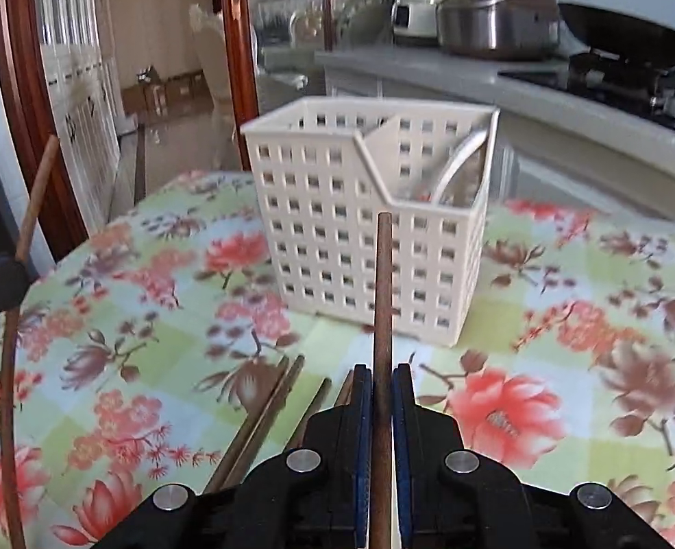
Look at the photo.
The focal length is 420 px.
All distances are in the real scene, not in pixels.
the spot at pixel (508, 60)–the spot at pixel (392, 54) distance - 13.2 inches
the spot at pixel (392, 54) vs the spot at pixel (508, 60) closest - the spot at pixel (508, 60)
farther target (the spot at pixel (506, 147), the spot at pixel (603, 230)) - the spot at pixel (506, 147)
depth of the spot at pixel (175, 144) - 138.1 inches
distance from camera to the spot at pixel (599, 188) - 21.2 inches
point-to-point distance the spot at pixel (506, 147)–the spot at pixel (575, 16) - 12.5 inches
camera depth of the spot at pixel (575, 16) - 23.6 inches
